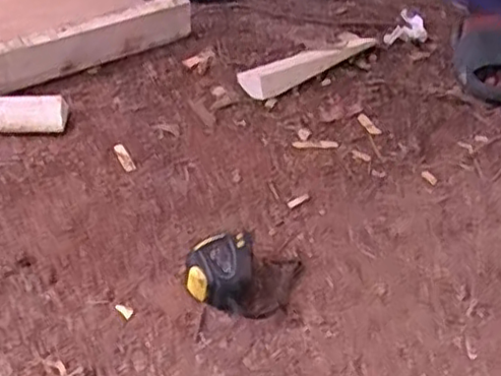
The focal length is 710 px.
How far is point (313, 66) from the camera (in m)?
1.065
